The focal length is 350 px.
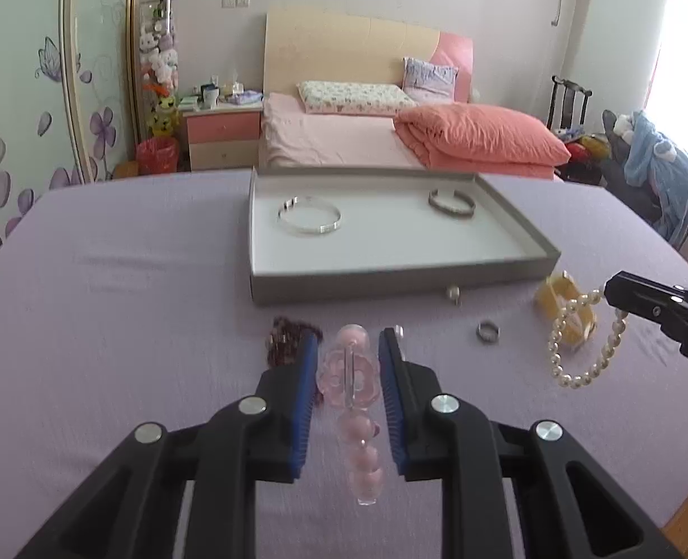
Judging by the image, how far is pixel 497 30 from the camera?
1.966 metres

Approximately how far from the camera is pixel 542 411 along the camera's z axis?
0.228m

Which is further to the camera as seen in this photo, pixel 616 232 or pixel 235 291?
pixel 616 232

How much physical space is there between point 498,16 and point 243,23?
1900mm

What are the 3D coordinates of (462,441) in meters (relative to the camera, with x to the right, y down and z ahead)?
(0.024, 0.034, 0.063)

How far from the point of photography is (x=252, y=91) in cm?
186.9

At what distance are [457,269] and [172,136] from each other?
2.101 meters

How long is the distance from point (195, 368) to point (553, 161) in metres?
1.593

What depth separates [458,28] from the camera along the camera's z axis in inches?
76.07

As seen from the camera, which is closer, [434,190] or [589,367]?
[589,367]

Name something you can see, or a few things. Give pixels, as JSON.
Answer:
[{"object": "pink bead bracelet", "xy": [350, 384]}]

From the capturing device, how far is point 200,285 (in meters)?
0.296

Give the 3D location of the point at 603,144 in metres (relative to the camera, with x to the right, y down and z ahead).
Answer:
(1.727, -0.858, 1.676)

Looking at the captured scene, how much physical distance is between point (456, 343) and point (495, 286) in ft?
0.328

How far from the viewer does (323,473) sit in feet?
0.616

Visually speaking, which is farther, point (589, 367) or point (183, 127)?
point (183, 127)

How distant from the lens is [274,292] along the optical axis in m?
0.283

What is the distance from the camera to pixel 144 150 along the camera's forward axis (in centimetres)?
164.4
